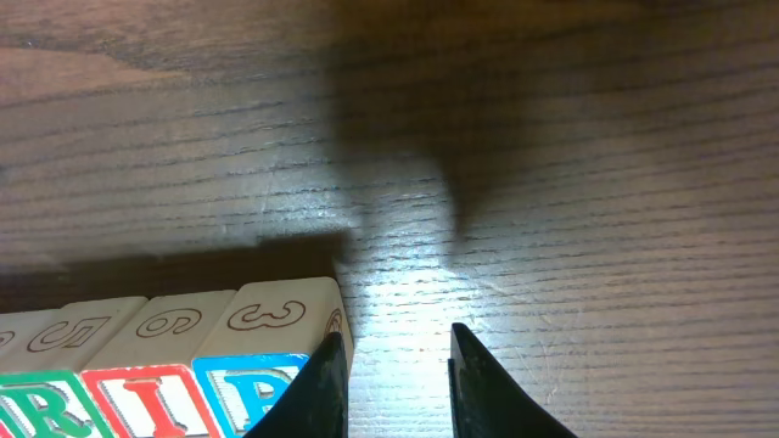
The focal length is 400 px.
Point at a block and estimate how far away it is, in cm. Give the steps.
Position in the image: (282, 314)
Edges: (202, 387), (339, 295)
Apparent size = sqrt((339 - 202)^2 + (387 - 295)^2) = 165 px
Real size ≈ 4.0 cm
Depth = focal length * real size / apparent size = 400 * 4.0 / 165 = 9.7 cm
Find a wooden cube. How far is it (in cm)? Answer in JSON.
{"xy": [50, 409], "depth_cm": 9.9}
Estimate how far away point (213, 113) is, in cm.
9.7
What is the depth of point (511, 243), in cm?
10.6
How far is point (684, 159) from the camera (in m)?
0.09
